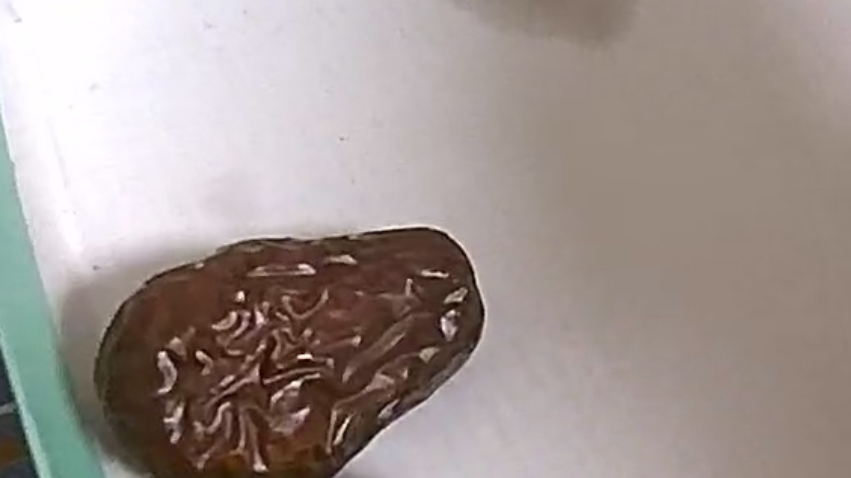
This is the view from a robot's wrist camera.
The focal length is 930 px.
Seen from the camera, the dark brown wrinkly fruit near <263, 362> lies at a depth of 119 mm.
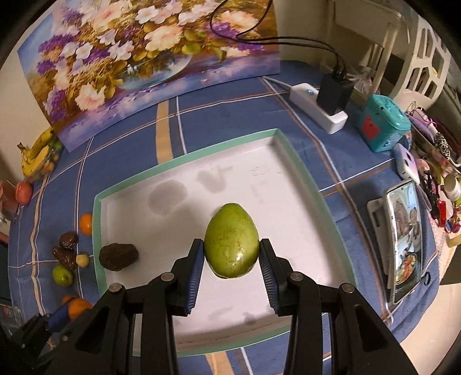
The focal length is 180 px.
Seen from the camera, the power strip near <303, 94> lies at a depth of 262 mm.
